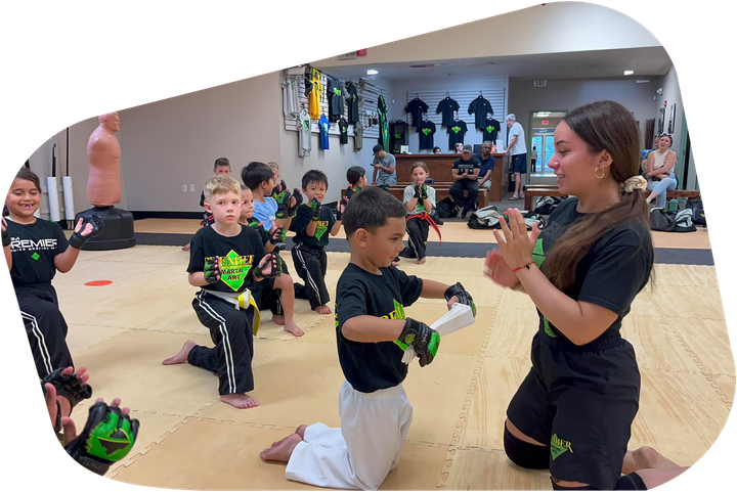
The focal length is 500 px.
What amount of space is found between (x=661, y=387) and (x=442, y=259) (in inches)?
137

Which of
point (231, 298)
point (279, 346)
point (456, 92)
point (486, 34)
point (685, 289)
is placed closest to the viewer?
point (486, 34)

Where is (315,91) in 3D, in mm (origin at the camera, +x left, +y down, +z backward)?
(329, -964, -3119)

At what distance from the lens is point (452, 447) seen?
2.01 meters

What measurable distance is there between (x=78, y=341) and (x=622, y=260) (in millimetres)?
3396

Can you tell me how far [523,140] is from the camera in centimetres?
1153

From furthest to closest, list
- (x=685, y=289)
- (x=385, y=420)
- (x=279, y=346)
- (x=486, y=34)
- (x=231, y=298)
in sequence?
(x=685, y=289) > (x=279, y=346) > (x=231, y=298) > (x=486, y=34) > (x=385, y=420)

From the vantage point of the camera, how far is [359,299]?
1626 millimetres

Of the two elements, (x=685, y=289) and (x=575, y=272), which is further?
(x=685, y=289)

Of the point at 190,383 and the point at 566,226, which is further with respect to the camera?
the point at 190,383

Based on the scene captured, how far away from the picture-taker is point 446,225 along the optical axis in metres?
8.77

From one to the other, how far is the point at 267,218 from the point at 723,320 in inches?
130

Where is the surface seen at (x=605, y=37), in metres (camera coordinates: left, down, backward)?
(-1.13, -1.00, -2.39)

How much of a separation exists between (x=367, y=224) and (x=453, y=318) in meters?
0.44

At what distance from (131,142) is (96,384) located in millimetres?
1441

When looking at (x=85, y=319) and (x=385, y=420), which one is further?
(x=85, y=319)

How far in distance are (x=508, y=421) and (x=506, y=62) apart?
149 inches

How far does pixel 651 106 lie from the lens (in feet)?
19.3

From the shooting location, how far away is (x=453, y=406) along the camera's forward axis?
2.40 m

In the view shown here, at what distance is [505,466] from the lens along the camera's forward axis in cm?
183

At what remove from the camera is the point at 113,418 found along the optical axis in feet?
3.51

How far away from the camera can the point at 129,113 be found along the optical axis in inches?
48.0

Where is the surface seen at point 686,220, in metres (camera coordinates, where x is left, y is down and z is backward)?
(-4.66, -0.38, -7.33)
